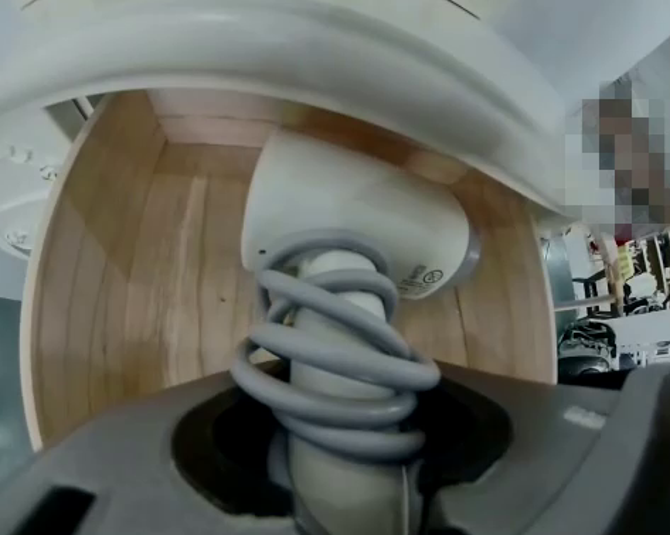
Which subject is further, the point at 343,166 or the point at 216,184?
the point at 216,184

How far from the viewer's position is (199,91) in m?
0.099

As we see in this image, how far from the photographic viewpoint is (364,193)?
0.311 feet

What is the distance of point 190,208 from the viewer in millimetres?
141

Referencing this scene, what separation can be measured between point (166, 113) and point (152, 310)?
0.142 meters

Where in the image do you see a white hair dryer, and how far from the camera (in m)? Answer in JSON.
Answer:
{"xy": [349, 231], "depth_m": 0.095}

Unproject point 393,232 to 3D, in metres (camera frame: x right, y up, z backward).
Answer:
(0.029, 0.017, -0.103)

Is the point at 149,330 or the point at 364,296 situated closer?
the point at 364,296

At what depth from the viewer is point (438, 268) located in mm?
116

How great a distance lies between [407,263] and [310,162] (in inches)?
2.88

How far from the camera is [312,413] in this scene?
0.059 metres

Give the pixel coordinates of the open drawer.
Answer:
(102,266)

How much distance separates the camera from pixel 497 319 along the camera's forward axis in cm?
16.5

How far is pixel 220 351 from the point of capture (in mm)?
128

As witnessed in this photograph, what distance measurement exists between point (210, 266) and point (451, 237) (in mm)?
152

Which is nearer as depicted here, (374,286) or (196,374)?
(374,286)

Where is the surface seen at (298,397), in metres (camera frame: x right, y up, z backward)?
(-0.011, -0.040, -0.060)

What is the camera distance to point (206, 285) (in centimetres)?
13.4
